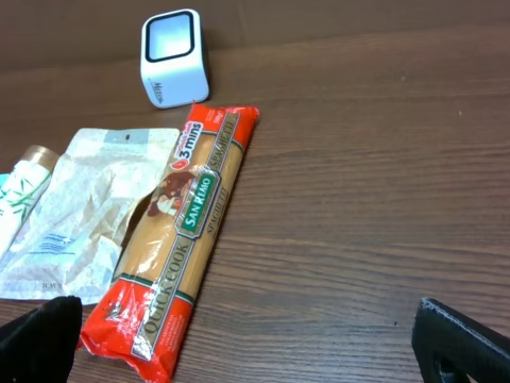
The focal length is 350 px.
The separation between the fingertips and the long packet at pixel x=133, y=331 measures 20.2 centimeters.
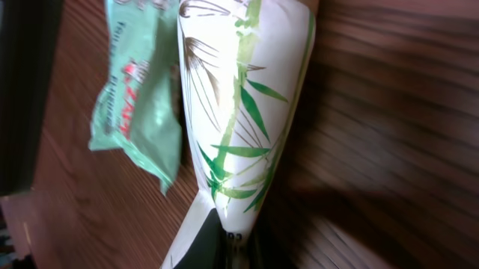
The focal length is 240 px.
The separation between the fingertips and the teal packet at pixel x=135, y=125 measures 7.1 centimeters.
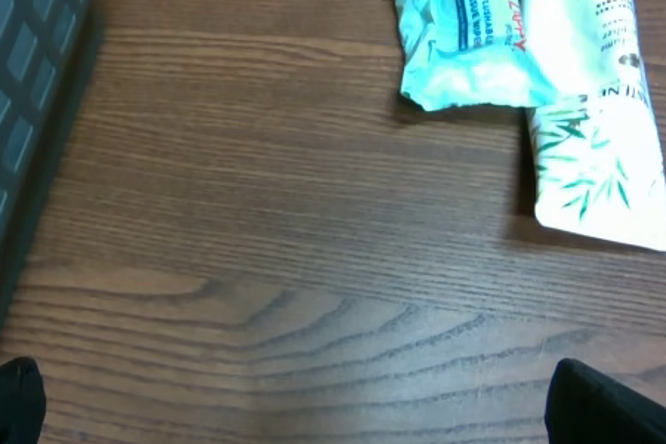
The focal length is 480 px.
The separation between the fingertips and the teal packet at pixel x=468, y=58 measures 21.0 centimeters.
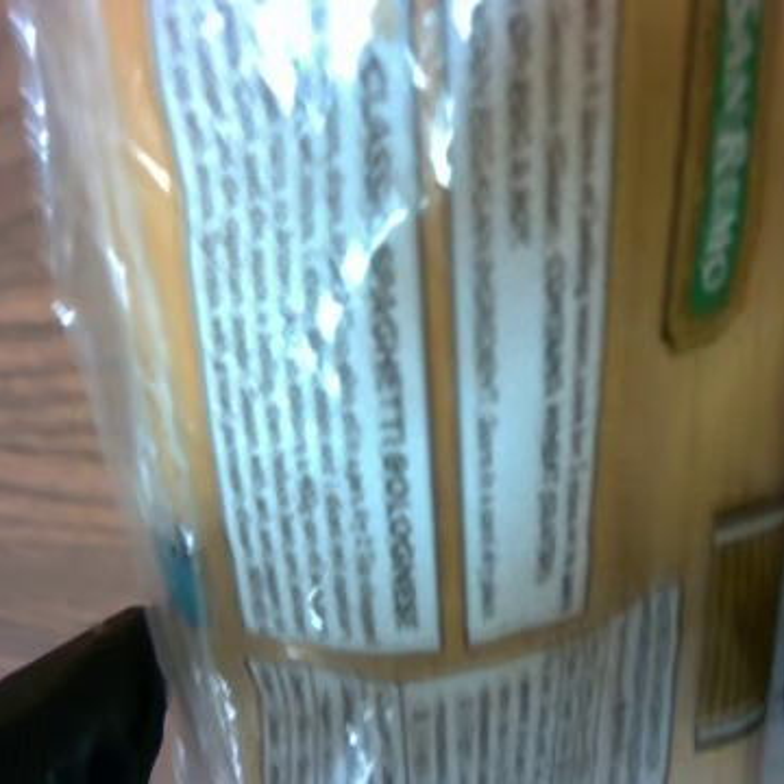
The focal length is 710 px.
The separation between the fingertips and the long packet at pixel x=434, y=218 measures 6.4 centimeters.
